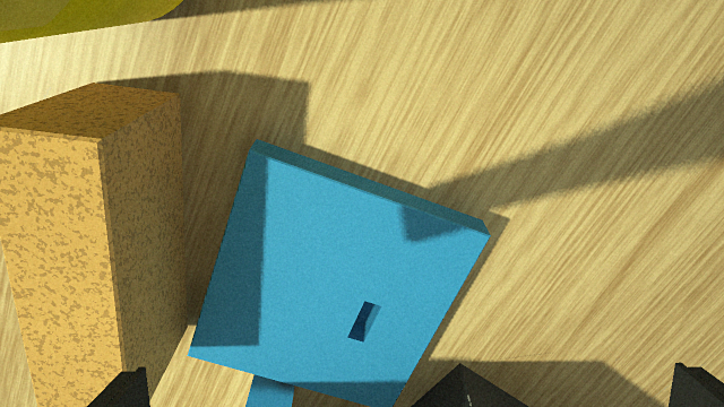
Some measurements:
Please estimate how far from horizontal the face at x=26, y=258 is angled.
0 degrees
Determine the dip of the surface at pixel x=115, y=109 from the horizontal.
90 degrees
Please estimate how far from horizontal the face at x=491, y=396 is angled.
90 degrees
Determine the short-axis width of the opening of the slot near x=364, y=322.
0.7 cm
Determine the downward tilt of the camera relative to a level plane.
65 degrees
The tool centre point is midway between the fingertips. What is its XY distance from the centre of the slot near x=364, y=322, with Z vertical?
4.0 cm
